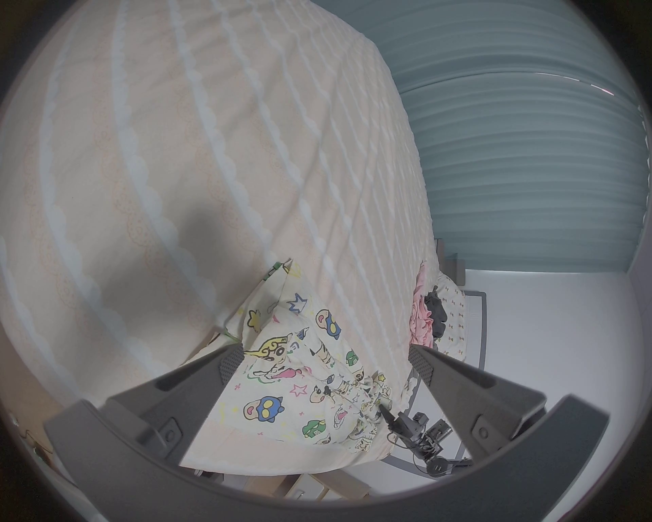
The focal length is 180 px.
**Tell me how far into the scene the point at <204, 154> sits, measured from the camera. Use millimeters. Number only.**
126

**What is the depth value of the point at <252, 233>? Use millimeters. Number only.**
171

**Can you tell me which is farther away, the point at <193, 134> or the point at <317, 252>?**
point at <317, 252>

**I need to know which is nearer the camera, the point at <278, 338> or the point at <268, 135>.**
point at <278, 338>

**The point at <227, 402> from the point at <252, 233>, distance? Use millimeters. Number only.**
180

**What's the spatial distance between the point at <268, 135> and the point at <204, 154>? Use millimeters. Number only.**
83

**Kindly provide the distance between the point at <278, 338> and the point at <317, 252>. Use millimeters. Number only.**
133

